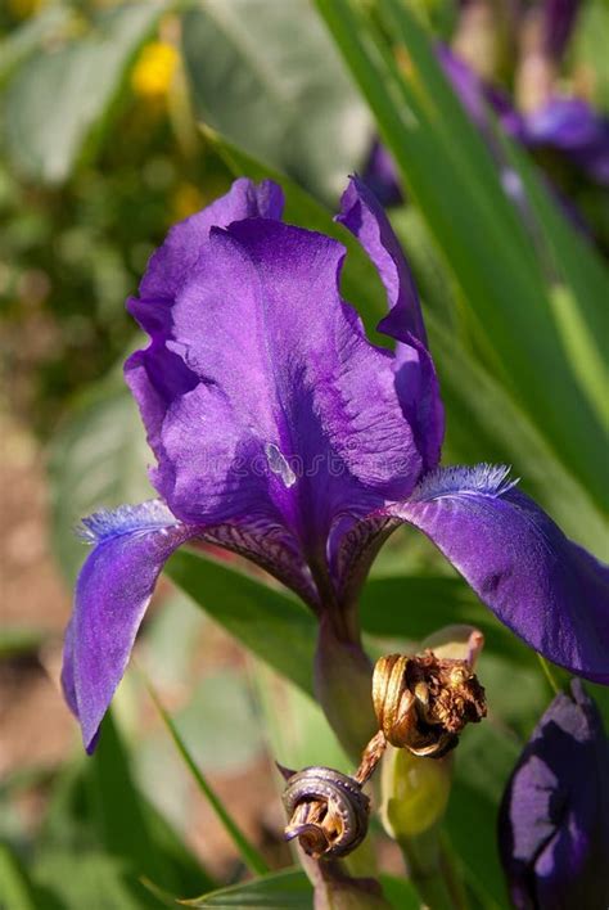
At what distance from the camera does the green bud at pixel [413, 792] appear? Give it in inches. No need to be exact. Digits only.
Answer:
13
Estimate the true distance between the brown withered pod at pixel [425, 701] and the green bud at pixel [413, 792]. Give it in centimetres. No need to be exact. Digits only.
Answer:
3
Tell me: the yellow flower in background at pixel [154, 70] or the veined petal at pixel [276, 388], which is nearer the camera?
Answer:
veined petal
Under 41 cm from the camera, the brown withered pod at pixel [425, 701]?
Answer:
yep
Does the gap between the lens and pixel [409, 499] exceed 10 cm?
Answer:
yep
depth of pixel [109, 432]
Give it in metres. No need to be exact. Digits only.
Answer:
0.51
